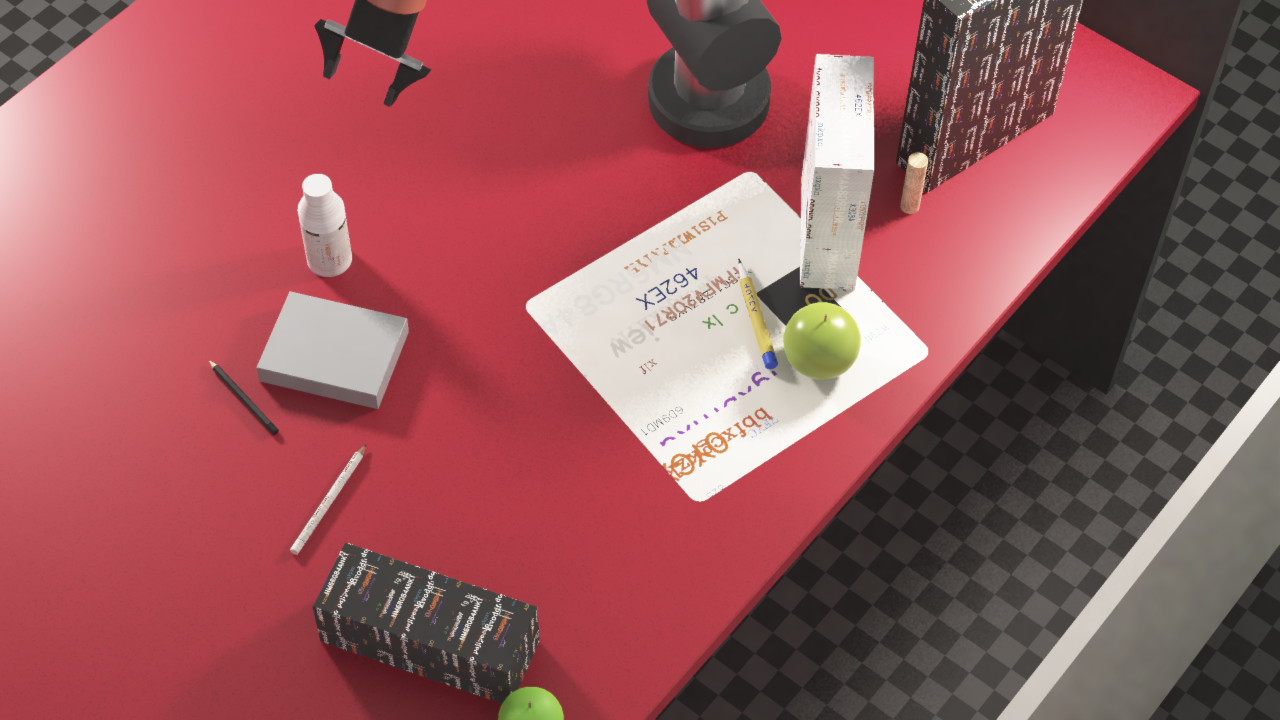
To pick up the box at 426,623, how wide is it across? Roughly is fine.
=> 10 cm
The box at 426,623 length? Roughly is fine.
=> 21 cm
